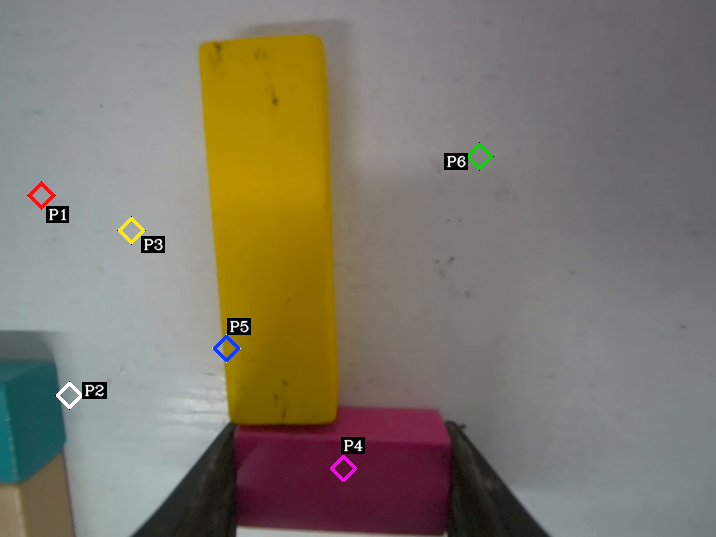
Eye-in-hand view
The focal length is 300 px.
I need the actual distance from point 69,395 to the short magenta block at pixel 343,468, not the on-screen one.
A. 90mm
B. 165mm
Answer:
A.
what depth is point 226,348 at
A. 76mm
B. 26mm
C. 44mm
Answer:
A.
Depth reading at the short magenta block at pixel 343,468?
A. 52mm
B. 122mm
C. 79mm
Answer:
C.
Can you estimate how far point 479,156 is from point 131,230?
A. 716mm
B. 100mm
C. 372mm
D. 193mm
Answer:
B.
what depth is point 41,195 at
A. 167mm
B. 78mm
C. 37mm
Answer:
B.
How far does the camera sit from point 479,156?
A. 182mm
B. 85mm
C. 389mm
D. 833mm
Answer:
B.
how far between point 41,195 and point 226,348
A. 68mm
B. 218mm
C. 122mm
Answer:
A.
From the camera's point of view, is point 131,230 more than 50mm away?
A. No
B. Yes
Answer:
B.
